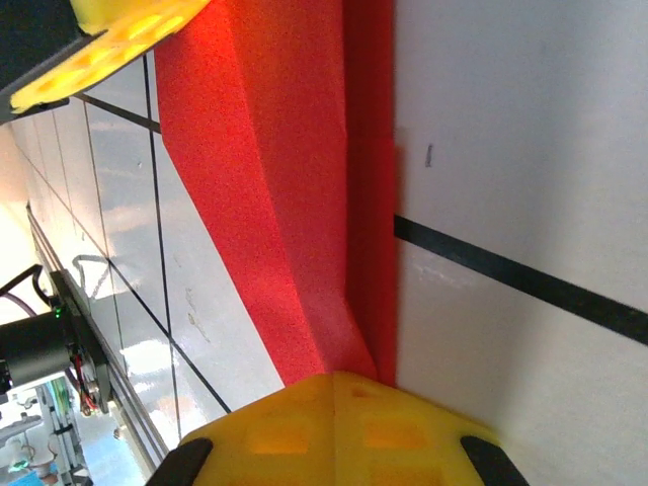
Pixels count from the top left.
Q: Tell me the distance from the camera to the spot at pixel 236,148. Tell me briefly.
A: 10.0 cm from the camera.
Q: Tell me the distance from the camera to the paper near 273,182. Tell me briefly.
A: 9.0 cm from the camera.
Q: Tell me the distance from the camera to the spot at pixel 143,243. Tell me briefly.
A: 19.2 cm from the camera.
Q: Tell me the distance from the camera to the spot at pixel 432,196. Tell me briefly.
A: 6.5 cm from the camera.
